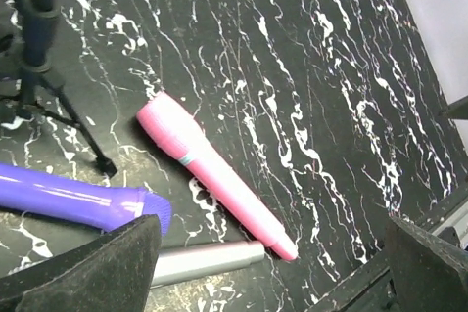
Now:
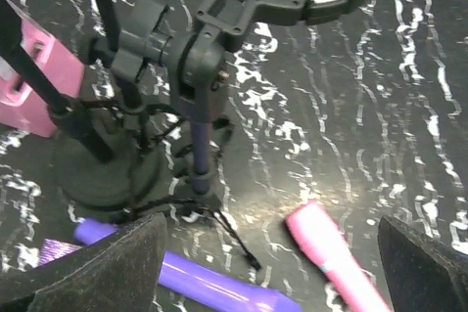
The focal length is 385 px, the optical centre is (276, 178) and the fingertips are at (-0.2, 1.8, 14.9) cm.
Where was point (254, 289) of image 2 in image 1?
[115, 190]
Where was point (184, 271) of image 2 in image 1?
[19, 180]
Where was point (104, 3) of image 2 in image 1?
out of view
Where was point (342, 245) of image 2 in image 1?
[201, 134]
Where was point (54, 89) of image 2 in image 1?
out of view
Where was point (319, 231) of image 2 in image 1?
[177, 121]
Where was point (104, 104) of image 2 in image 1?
out of view
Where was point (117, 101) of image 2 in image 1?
out of view
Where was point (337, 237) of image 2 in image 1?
[195, 126]
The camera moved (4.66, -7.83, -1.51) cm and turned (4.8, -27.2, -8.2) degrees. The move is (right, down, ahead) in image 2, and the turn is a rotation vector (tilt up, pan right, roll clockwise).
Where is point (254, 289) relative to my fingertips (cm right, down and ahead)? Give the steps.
Match in image 1: (115, 190)
Lens distortion: small
With the camera's turn undone = (115, 190) rotated by (-4.8, 27.2, 8.2) degrees = (303, 212)
Parallax in y = 212 - 289 = -77 px
Pixels from centre = 212 - 178 = 34 px
Depth = (focal length · move down - pixels from centre · move ahead) / parallax = (385 · (-7.83) - 34 · (-1.51)) / (-77) = (-3014.55 - (-51.34)) / (-77) = -2963.21 / (-77) = 38.5 cm
Right of the camera ≈ -2.3 cm
Down from the camera ≈ 11.2 cm
From the fingertips = (right, down, depth) - fingertips = (-2.3, 11.2, 38.5) - (-0.2, 1.8, 14.9) = (-2.1, 9.4, 23.6) cm
Between the fingers? no
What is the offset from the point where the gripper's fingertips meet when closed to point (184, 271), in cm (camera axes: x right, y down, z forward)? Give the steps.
Match in image 1: (19, 180)
Lens distortion: small
With the camera's turn undone = (19, 180) rotated by (-4.8, 27.2, 8.2) degrees = (231, 191)
Parallax in y = 191 - 271 = -80 px
Pixels from centre = 191 - 178 = 13 px
Depth = (focal length · move down - pixels from centre · move ahead) / parallax = (385 · (-7.83) - 13 · (-1.51)) / (-80) = (-3014.55 - (-19.63)) / (-80) = -2994.92 / (-80) = 37.4 cm
Right of the camera = (x - centre x) · depth / focal length = (184 - 276) · 37.4 / 385 = -8.9 cm
Down from the camera = (y - centre y) · depth / focal length = (271 - 178) · 37.4 / 385 = 9.0 cm
From the fingertips = (right, down, depth) - fingertips = (-8.9, 9.0, 37.4) - (-0.2, 1.8, 14.9) = (-8.7, 7.2, 22.5) cm
Between the fingers? no
